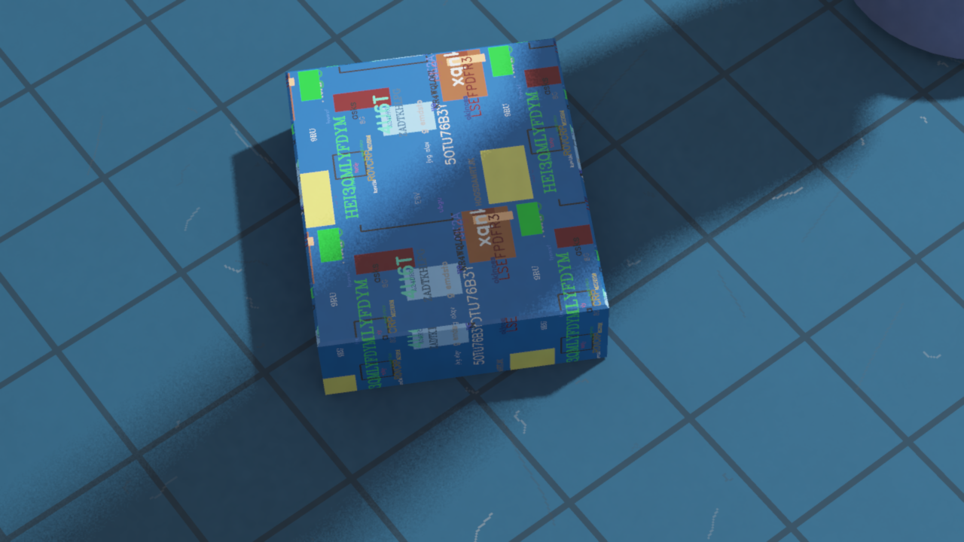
Compute the depth of the box at x=445, y=217 in camera coordinates. Reply in plain English. The estimated depth of the box at x=445, y=217 from the camera is 60 cm.
Depth of the spot at x=342, y=230 from the viewer? Reply in plain English. Looking through the camera, the spot at x=342, y=230 is about 60 cm away.
Find the distance between the spot at x=538, y=157 and the camera. Reply in plain English. Along the camera's viewing axis, the spot at x=538, y=157 is 61 cm out.
How far does the spot at x=353, y=228 lie from the point of view of this shot? Reply in plain English. From the lens, the spot at x=353, y=228 is about 60 cm away.
Is the spot at x=63, y=282 at less than 150 cm from the camera? True or false? True
Now find how far the box at x=445, y=217 is from the spot at x=63, y=282. Reply in plain English. The direct distance between the spot at x=63, y=282 and the box at x=445, y=217 works out to 11 cm.
Find the distance between the spot at x=568, y=175 and the camera. Reply in plain English. In camera coordinates, the spot at x=568, y=175 has a depth of 61 cm.
